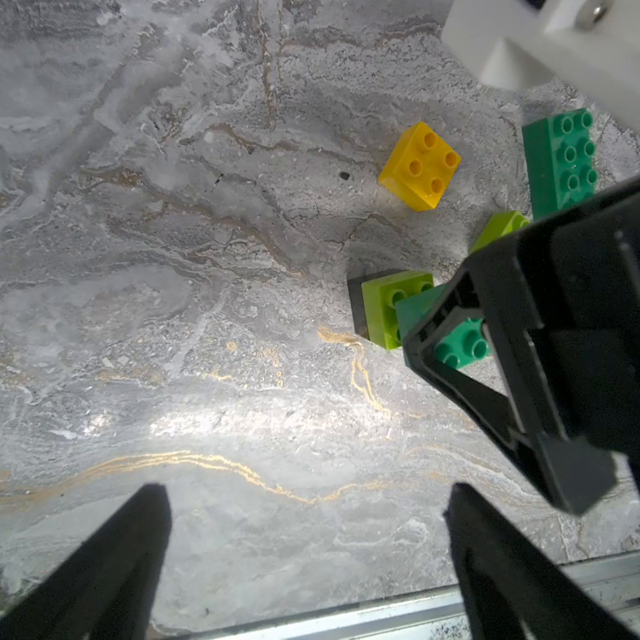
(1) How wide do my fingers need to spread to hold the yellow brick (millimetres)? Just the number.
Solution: 35
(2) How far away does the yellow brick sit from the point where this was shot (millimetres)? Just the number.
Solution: 191
